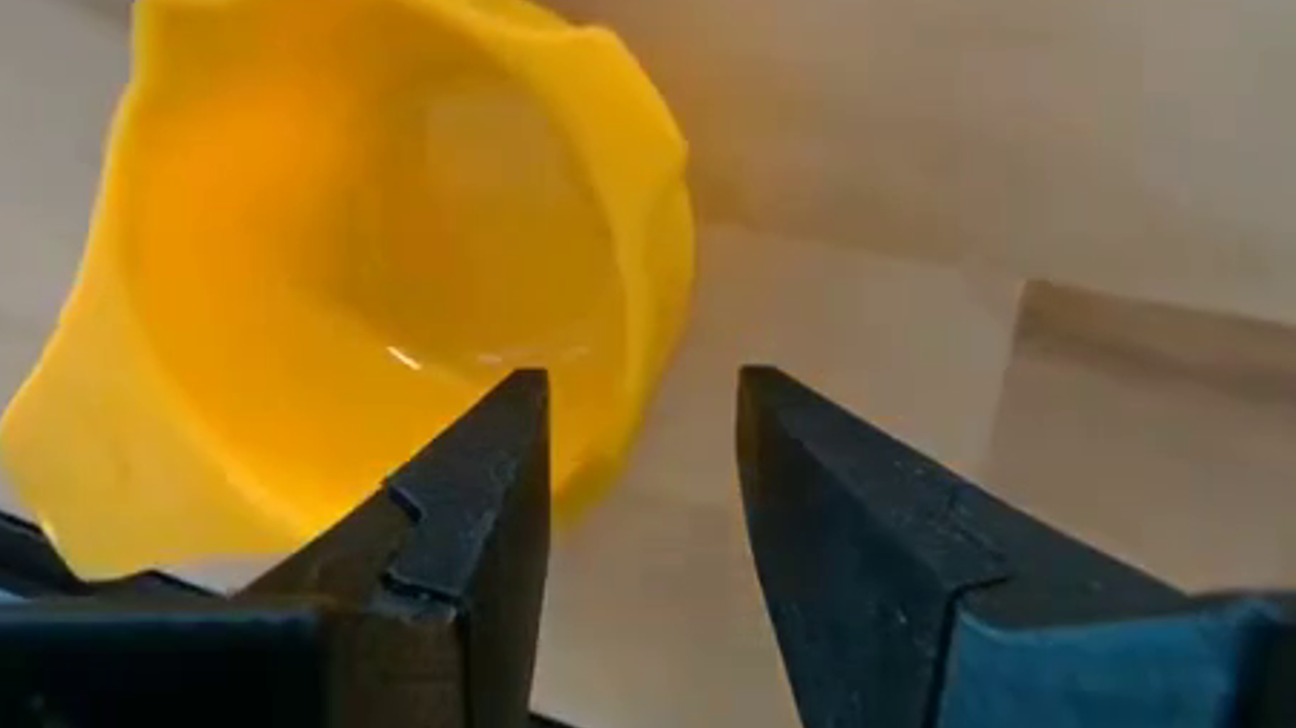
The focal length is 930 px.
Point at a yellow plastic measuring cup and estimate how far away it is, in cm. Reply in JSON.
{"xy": [391, 227], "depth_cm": 14.2}
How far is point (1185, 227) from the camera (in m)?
0.108
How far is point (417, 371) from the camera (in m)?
0.145
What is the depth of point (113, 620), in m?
0.034
